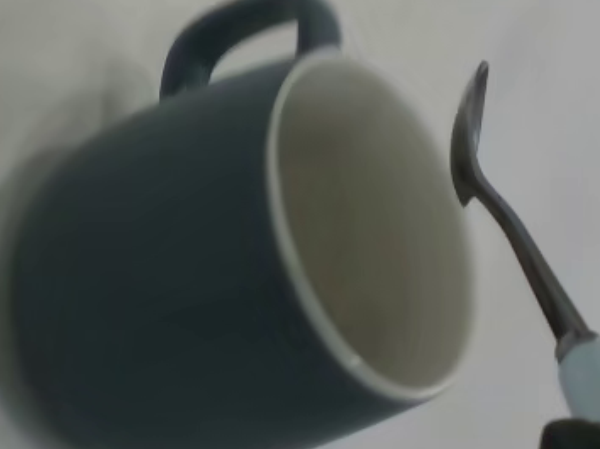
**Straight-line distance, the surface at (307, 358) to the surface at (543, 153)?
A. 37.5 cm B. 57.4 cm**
A

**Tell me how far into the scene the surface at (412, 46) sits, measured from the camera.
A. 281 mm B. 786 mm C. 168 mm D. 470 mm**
D

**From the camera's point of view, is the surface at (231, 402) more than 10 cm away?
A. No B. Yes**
B

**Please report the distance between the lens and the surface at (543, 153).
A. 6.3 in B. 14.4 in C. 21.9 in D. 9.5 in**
C

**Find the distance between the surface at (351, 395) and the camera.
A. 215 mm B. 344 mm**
A

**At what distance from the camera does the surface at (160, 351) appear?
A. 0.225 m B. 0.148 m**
A

